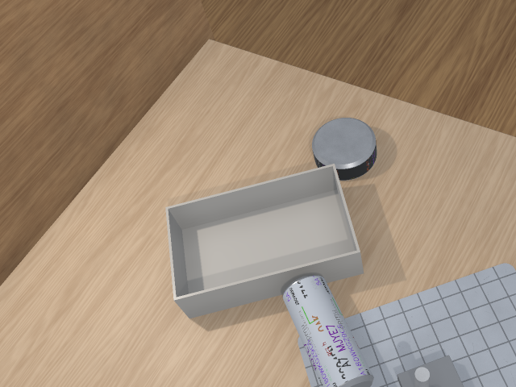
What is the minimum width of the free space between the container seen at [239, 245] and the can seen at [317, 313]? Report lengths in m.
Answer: About 0.005 metres.
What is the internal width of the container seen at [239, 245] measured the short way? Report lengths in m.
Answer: About 0.122 metres.
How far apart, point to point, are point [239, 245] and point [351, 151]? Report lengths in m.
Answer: About 0.188 metres.
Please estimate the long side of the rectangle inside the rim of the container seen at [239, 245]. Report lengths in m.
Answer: About 0.211 metres.
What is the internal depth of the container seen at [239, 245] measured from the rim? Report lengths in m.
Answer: About 0.054 metres.
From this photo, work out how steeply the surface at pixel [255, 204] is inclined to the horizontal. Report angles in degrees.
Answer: About 90°.
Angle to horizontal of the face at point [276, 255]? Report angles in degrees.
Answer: About 0°.
